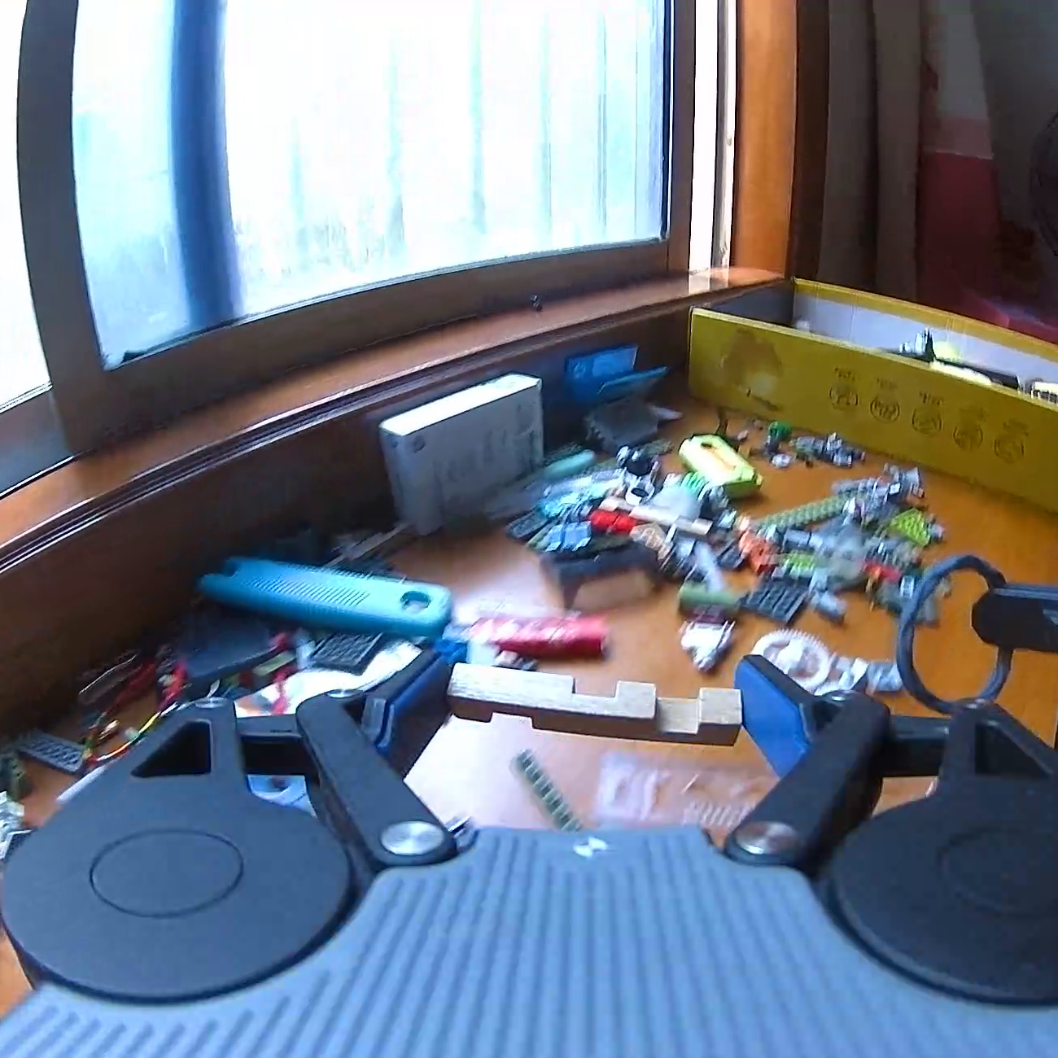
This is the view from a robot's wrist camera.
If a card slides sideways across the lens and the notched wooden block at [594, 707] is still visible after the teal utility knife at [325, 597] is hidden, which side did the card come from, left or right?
left
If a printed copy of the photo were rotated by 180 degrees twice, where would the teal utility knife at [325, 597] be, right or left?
left
